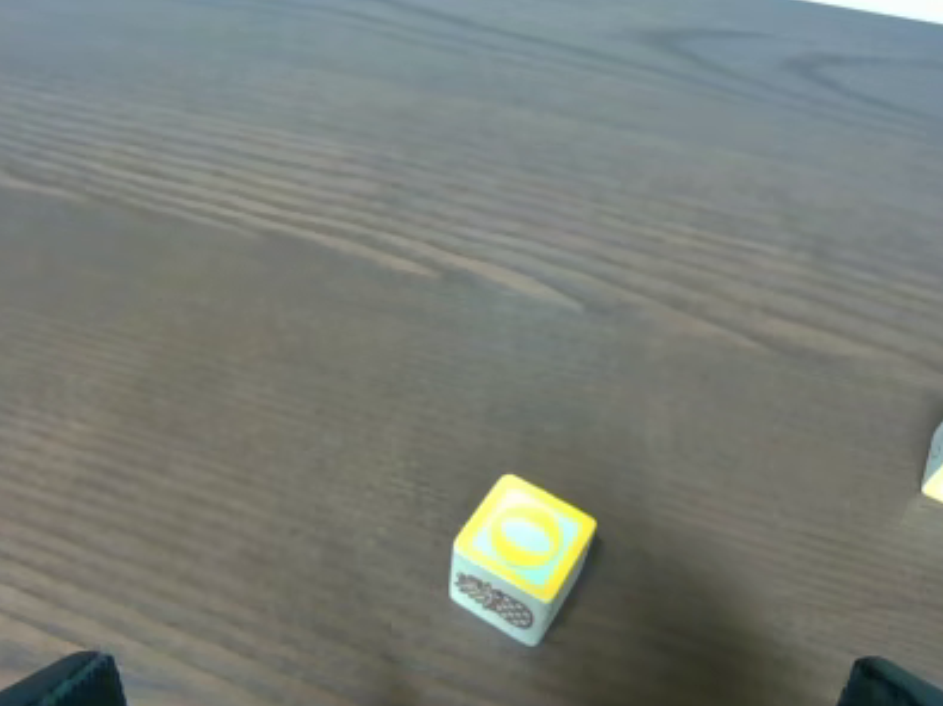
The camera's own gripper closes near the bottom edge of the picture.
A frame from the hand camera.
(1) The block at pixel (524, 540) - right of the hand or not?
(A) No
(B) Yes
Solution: B
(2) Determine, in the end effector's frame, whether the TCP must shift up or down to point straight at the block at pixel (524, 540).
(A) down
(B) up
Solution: A
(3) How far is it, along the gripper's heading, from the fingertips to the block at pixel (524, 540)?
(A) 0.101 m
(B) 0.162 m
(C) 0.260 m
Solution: A
